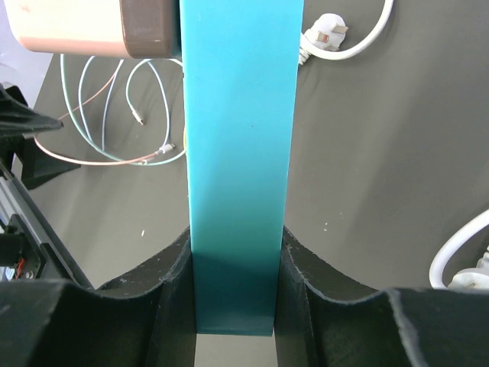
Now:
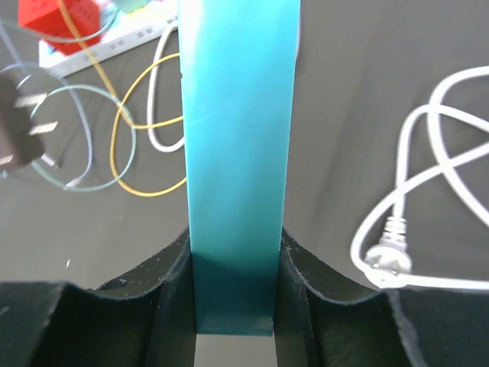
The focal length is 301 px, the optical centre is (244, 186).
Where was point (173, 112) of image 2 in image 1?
hidden
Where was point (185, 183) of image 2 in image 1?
hidden
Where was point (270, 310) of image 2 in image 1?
on the gripper
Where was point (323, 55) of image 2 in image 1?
[426, 13]
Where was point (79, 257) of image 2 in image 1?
[151, 229]
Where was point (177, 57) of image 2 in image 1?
hidden
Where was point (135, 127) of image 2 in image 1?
hidden
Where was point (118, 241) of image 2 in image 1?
[183, 218]
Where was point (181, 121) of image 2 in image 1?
hidden
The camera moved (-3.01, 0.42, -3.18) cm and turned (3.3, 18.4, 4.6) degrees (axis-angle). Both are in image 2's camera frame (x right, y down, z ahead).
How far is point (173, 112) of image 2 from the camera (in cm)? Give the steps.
In image 1: hidden, so can't triangulate
Depth ≈ 35.1 cm
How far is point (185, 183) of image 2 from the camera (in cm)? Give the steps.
In image 1: hidden, so can't triangulate
Depth ≈ 32.8 cm
